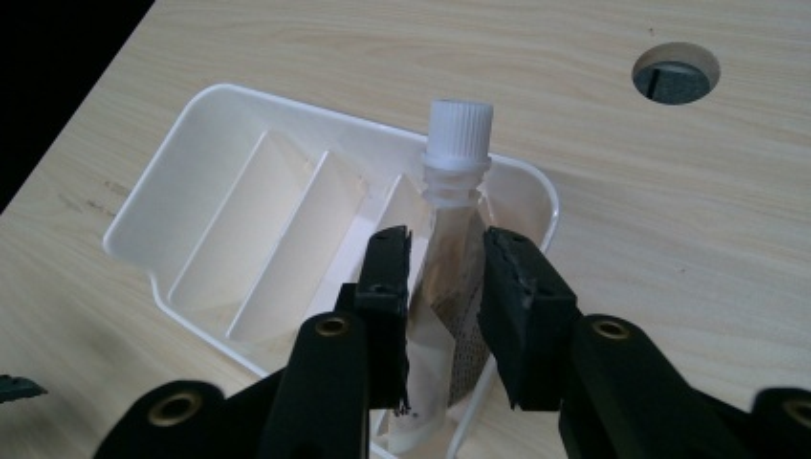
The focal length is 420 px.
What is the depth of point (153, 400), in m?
0.06
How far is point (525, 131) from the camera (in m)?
0.29
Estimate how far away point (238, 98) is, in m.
0.26
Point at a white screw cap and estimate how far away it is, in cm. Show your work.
Position in the image: (460, 123)
Edge pixels: (455, 169), (462, 102)
Span in pixels = √((462 − 455)² + (169 − 102)²) = 67 px
True span ≈ 1.4 cm
Distance = focal length × true span / span in pixels = 420 × 1.4 / 67 = 8.8 cm
